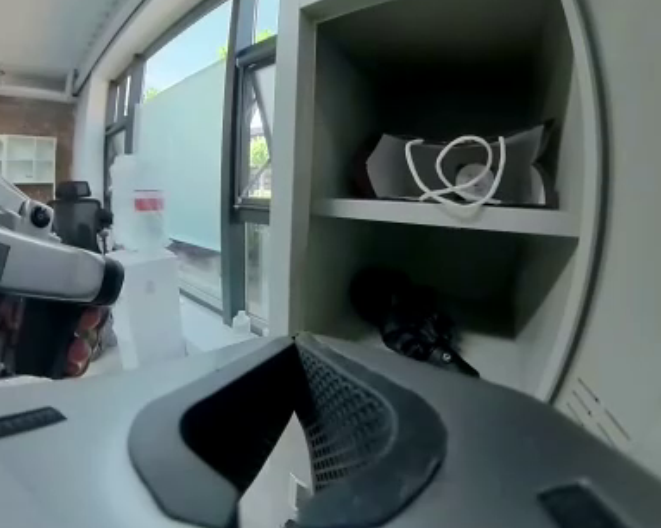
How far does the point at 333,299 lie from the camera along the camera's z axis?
14.09 inches

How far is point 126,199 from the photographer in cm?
89.0

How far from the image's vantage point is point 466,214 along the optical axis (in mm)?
222

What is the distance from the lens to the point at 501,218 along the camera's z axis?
0.685ft
